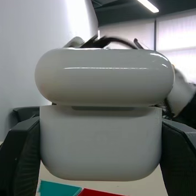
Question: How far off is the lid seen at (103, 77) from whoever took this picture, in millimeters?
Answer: About 75 millimeters.

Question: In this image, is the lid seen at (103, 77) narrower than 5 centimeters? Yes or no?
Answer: Yes.

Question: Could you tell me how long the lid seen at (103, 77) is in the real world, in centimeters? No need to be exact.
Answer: About 5 centimeters.

